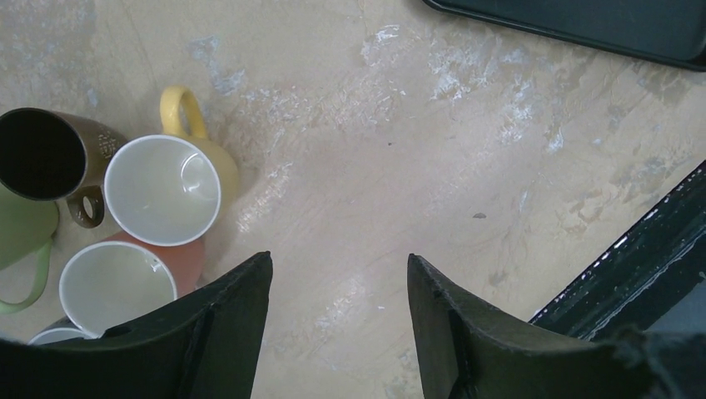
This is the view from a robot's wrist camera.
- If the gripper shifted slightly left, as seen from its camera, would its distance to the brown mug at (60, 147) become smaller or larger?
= smaller
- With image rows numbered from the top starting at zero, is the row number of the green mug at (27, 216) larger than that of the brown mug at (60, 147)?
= yes
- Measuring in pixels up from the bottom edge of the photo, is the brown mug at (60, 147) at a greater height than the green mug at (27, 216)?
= yes
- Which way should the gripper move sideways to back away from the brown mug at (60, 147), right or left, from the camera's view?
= right
